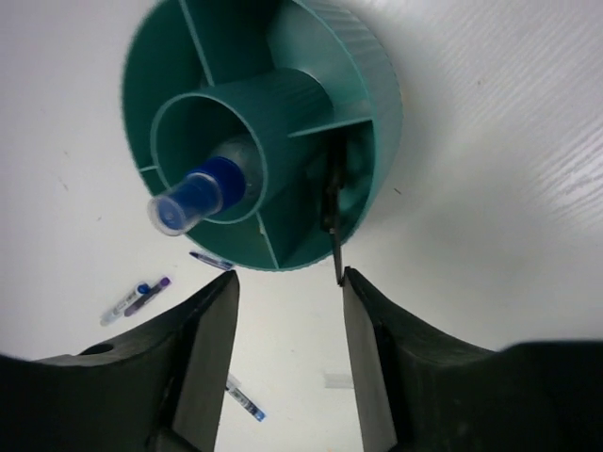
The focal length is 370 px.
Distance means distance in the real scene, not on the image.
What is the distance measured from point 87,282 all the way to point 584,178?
1.741 ft

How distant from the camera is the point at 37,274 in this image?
1.724 feet

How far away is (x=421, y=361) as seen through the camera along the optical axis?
0.192ft

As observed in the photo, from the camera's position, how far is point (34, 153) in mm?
403

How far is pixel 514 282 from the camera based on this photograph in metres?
0.262

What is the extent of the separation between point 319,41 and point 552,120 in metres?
0.139

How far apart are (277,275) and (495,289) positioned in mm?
181

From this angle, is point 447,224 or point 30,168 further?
point 30,168

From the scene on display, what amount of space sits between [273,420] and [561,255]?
14.79 inches

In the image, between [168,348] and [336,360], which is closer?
[168,348]

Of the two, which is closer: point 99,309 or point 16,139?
point 16,139

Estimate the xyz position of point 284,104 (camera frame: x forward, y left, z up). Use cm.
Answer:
(17.7, 0.9, 5.9)

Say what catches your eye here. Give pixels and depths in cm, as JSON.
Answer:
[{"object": "teal tub", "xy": [264, 132], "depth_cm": 15.6}]

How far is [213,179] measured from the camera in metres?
0.150

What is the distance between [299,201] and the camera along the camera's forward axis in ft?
0.758

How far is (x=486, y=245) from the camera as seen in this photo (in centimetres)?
25.7

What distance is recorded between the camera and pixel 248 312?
0.386m

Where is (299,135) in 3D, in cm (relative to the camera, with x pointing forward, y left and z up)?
(16.7, 0.2, 4.2)
